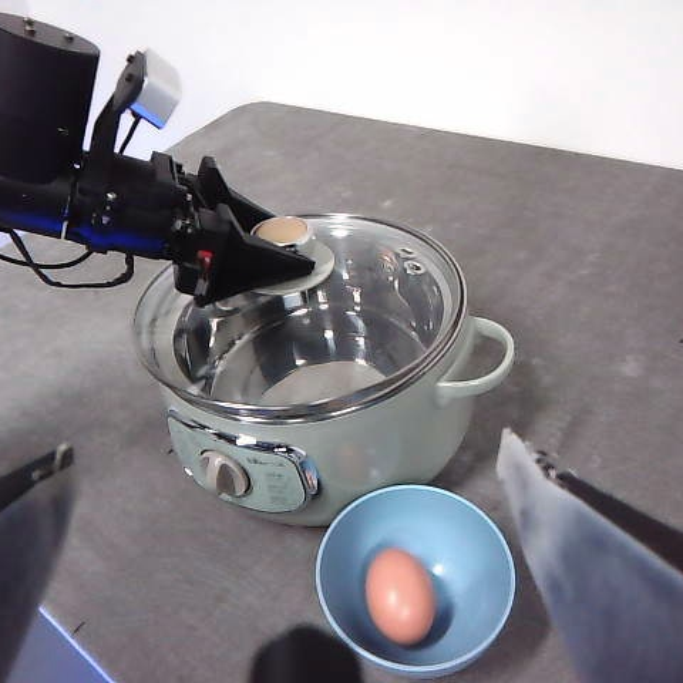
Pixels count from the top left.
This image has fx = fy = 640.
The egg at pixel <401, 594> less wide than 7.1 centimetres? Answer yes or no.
yes
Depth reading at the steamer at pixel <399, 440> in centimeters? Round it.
about 42 centimetres
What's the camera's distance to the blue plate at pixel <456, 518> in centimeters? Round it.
about 43 centimetres
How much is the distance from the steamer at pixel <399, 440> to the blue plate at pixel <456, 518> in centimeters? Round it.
about 6 centimetres
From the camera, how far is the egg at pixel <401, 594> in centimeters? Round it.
about 40 centimetres
